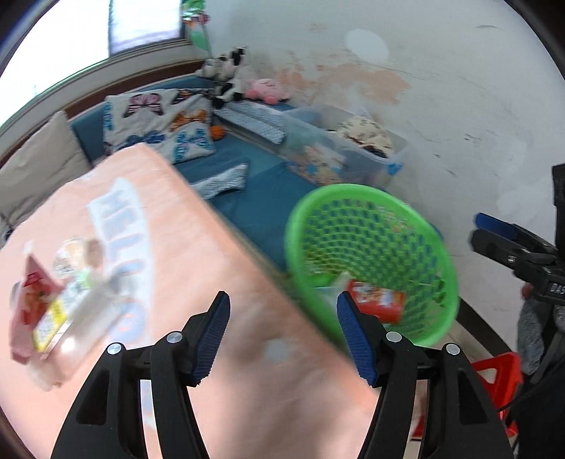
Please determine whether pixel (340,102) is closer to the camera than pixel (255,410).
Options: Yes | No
No

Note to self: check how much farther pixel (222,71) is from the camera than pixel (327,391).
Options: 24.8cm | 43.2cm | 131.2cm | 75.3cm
75.3cm

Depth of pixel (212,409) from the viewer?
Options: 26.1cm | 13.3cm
13.3cm

